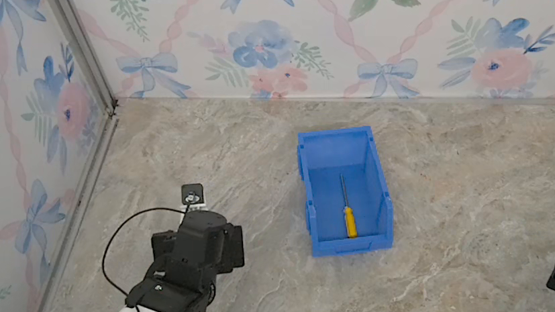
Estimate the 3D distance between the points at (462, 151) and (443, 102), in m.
0.159
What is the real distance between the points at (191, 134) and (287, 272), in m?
0.418
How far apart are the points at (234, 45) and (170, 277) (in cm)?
63.8
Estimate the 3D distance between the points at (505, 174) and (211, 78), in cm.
71.1
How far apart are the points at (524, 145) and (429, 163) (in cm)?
23.0
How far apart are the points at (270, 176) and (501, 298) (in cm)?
51.8
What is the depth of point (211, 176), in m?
1.088
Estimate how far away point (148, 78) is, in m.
1.213
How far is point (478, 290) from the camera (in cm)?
92.6
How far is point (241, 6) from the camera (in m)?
1.063
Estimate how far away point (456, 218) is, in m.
1.022
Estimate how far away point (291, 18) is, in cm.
108.2
